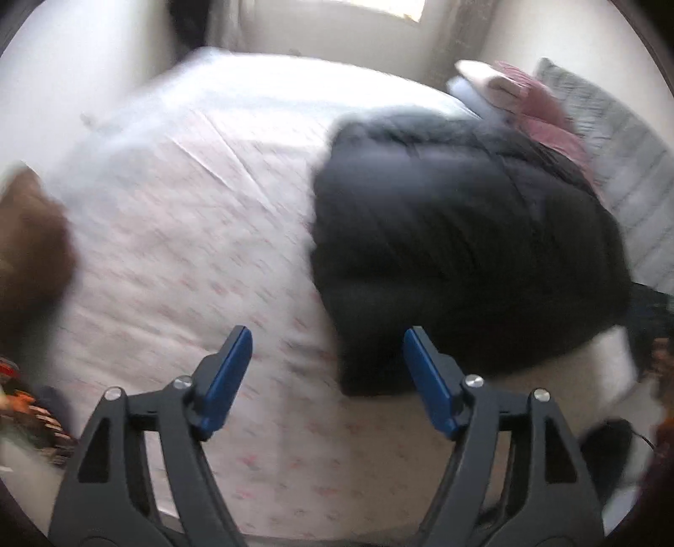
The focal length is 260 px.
nearest to cam (the spot at pixel 237,158|the spot at pixel 215,232) - the spot at pixel 215,232
measured depth of the spot at pixel 199,82 - 62.0 centimeters
the spot at pixel 121,383 distance from viewpoint - 20.2 centimeters
depth to the spot at pixel 253,109 - 52.5 centimeters
the spot at pixel 174,150 range from camera - 38.3 centimeters
the spot at pixel 135,410 z-depth - 6.1 centimeters
distance from the spot at pixel 215,232 to the spot at pixel 121,383 - 22.7 centimeters
